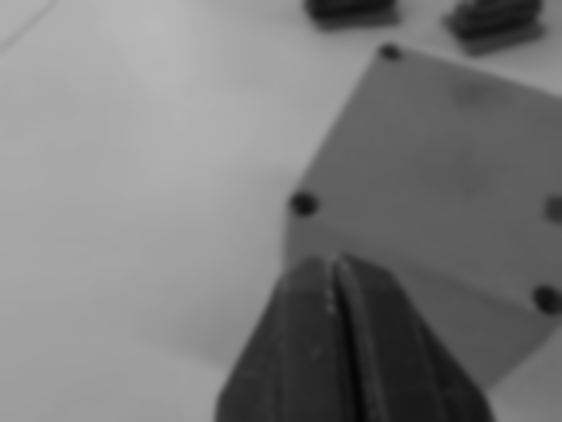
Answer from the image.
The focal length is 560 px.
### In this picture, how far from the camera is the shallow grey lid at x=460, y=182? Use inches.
Approx. 5.5 inches.

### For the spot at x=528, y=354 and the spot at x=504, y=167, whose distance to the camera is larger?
The spot at x=504, y=167.

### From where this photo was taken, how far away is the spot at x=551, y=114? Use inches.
Approx. 6.1 inches.

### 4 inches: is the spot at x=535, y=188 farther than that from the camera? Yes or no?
Yes.

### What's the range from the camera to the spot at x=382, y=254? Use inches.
Approx. 5.0 inches.

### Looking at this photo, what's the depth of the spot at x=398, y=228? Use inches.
Approx. 5.1 inches.

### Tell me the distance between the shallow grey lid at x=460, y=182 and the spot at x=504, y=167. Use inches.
Approx. 0.5 inches.

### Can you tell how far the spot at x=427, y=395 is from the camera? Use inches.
Approx. 2.4 inches.

